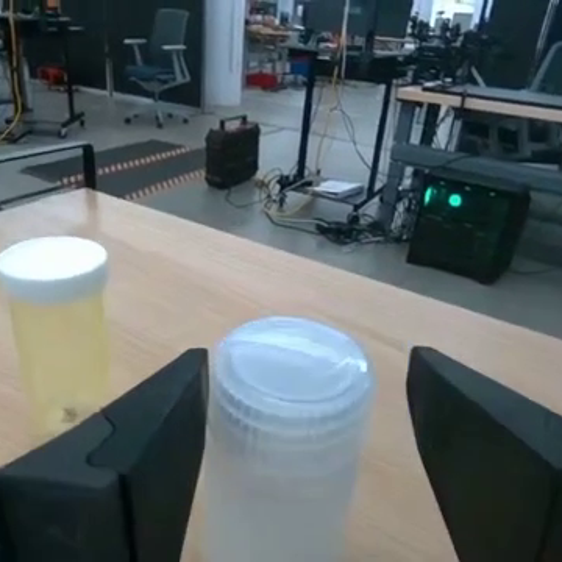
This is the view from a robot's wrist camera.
If the picture were reflected across its vertical centre line, is the white bottle near (x=291, y=383) then to the left or right of the small pale bottle near (x=52, y=267)?
left
After a 90-degree counterclockwise rotation of the image, is the white bottle near (x=291, y=383) positioned below or above the small pale bottle near (x=52, y=267)?
above
